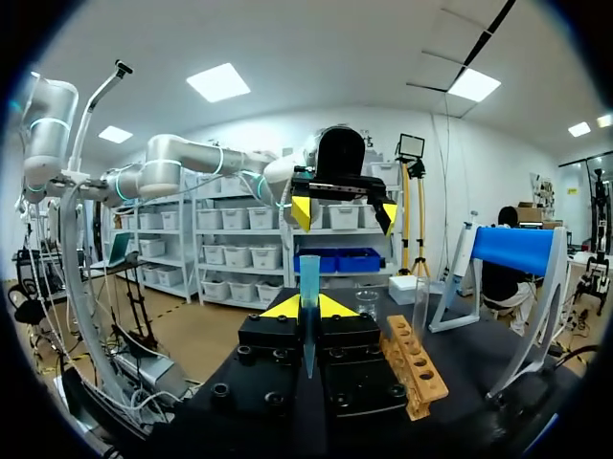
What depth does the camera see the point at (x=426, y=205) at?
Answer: Estimated at 2.306 m.
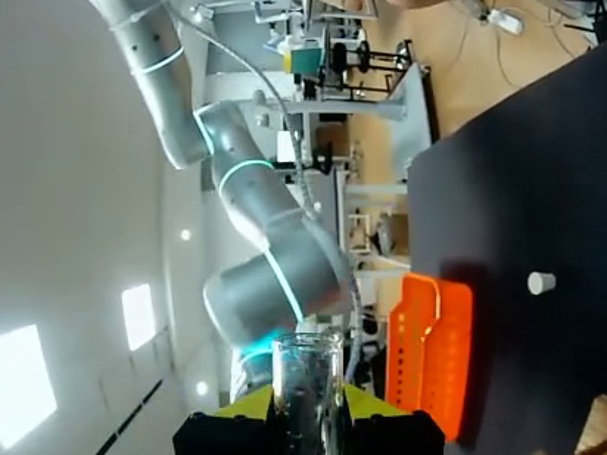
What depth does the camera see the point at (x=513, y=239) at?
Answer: Estimated at 0.312 m.
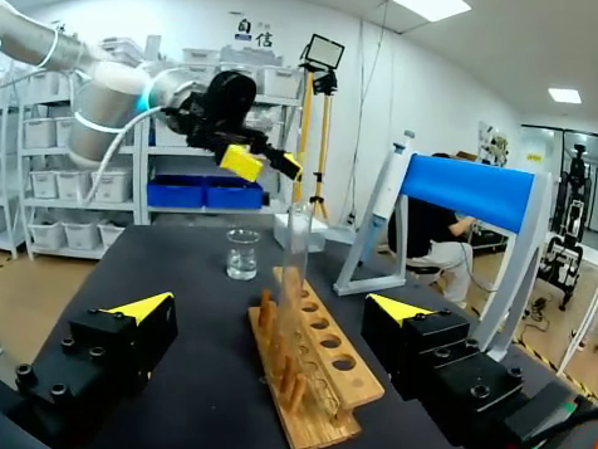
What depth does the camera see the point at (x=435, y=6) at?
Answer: Estimated at 1.637 m.
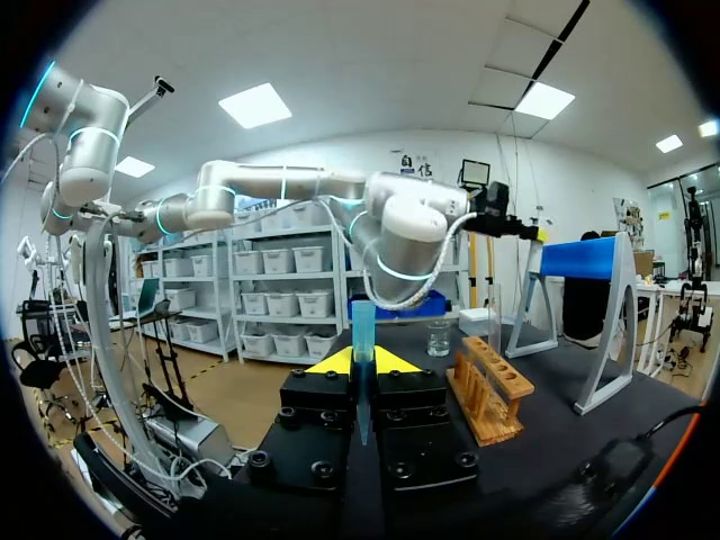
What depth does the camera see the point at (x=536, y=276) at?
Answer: Estimated at 0.438 m.
